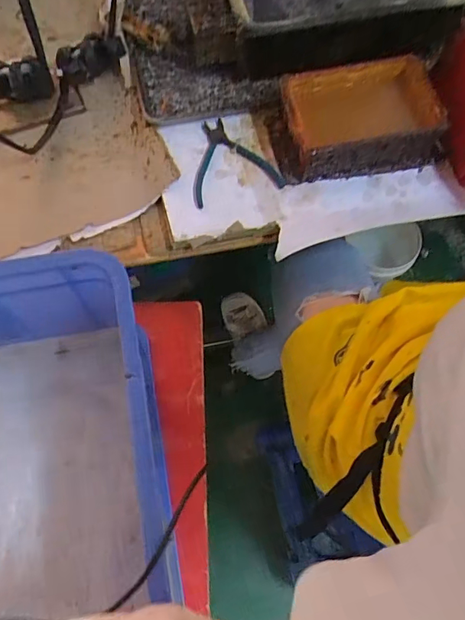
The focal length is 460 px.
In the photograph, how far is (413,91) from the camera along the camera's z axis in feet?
2.21

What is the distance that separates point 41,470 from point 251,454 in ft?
2.56

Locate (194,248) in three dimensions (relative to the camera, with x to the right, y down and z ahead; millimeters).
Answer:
(-54, -85, 640)

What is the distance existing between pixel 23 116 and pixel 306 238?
49.2cm

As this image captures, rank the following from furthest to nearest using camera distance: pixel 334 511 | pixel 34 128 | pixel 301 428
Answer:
pixel 34 128, pixel 301 428, pixel 334 511

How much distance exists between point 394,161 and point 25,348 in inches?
23.20

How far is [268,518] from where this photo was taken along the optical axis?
3.962ft

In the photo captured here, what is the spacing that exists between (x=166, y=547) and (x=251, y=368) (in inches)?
29.18

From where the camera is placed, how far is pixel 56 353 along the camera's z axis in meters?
0.63

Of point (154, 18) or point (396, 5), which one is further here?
point (154, 18)

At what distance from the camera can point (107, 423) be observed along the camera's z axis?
0.58 meters

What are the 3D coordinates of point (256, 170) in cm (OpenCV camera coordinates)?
(3.5, -20.3, 68.2)

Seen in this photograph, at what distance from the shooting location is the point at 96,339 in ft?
2.08

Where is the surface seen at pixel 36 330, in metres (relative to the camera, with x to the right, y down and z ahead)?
(-0.262, 0.027, 0.598)

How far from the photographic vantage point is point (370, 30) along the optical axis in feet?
2.30

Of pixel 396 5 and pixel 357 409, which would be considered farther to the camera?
pixel 396 5

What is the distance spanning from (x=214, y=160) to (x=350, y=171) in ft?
0.64

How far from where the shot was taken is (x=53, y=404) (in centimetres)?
59.4

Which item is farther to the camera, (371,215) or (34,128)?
(34,128)

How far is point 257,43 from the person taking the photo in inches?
26.45

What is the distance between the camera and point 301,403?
0.58 m

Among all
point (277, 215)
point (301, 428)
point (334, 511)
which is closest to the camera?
point (334, 511)

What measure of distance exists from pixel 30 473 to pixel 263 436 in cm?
80.8
